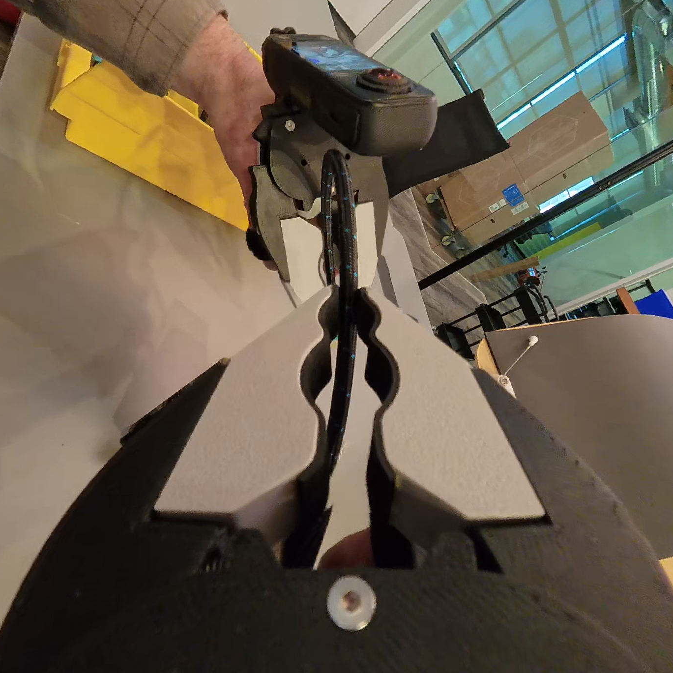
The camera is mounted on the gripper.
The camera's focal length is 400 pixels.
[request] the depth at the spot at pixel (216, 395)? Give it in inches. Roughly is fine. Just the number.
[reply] 3
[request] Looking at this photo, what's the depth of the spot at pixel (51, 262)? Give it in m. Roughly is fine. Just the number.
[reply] 0.31
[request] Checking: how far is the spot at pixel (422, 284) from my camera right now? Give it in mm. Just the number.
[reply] 2176
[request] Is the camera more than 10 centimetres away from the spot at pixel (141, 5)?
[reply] Yes
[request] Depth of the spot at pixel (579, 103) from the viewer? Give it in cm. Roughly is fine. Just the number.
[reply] 339
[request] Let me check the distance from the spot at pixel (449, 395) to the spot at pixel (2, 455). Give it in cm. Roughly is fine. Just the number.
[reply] 27
